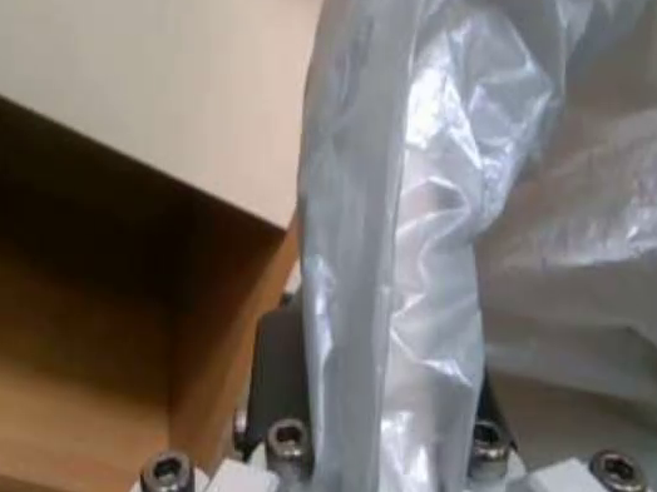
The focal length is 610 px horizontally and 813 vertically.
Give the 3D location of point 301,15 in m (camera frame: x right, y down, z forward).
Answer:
(-0.015, -0.087, 0.309)

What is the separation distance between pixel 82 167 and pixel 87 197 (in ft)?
0.105

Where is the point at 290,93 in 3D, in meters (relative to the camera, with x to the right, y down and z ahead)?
(-0.021, -0.061, 0.325)

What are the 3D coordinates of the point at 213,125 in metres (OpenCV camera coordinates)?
(-0.062, -0.048, 0.322)

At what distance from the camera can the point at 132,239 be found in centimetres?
63.6

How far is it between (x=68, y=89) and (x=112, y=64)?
2.4cm

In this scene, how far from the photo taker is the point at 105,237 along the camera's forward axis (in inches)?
24.22

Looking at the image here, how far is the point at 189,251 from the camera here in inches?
22.26

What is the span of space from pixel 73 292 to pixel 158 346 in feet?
0.282

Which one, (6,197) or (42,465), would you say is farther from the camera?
(6,197)

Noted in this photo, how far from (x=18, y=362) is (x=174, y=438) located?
5.17 inches

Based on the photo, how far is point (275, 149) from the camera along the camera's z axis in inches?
13.24

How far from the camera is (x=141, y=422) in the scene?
48.6 cm

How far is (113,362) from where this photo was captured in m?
0.514

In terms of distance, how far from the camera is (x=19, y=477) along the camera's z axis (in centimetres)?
39.8

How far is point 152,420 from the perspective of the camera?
0.494m

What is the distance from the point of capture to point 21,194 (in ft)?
1.930

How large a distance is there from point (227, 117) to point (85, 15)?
7.8 cm

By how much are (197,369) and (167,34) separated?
224mm
